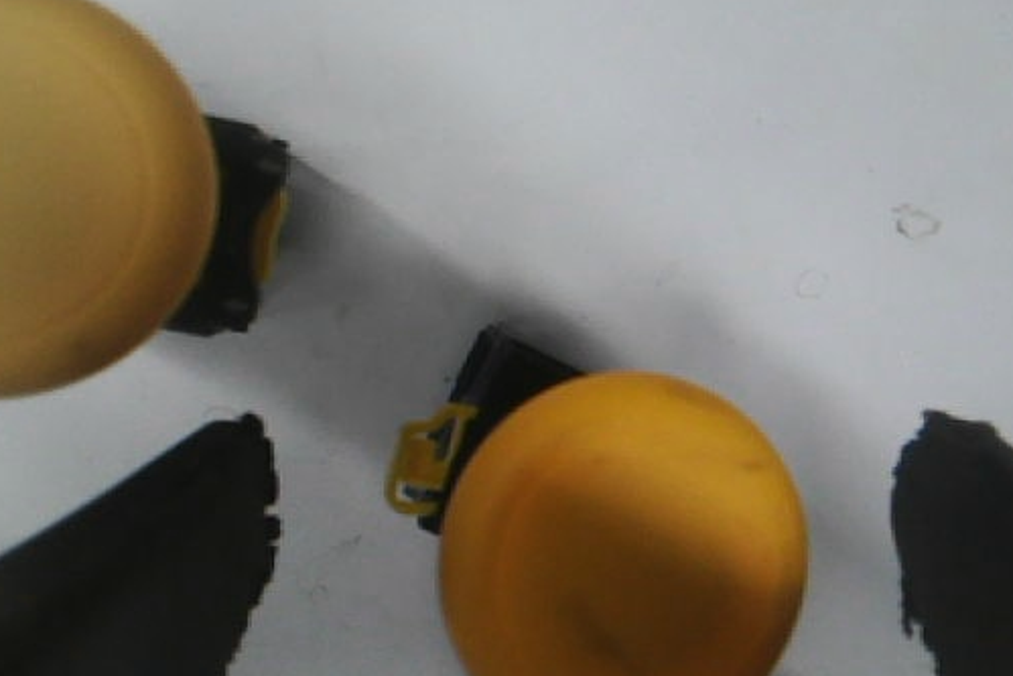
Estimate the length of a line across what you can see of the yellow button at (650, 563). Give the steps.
Actual span ≈ 3.8 cm
Endpoints: (439, 563), (806, 563)
Span in pixels = 806 - 439 = 367 px
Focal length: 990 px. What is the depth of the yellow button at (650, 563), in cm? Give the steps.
Depth = focal length · actual span / span in pixels = 990 · 3.8 / 367 = 10.3 cm
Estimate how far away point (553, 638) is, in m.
0.099
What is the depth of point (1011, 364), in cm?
19.1
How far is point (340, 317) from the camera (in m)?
0.168
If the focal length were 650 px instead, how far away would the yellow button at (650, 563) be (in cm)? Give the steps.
Depth = focal length · actual span / span in pixels = 650 · 3.8 / 367 = 6.7 cm
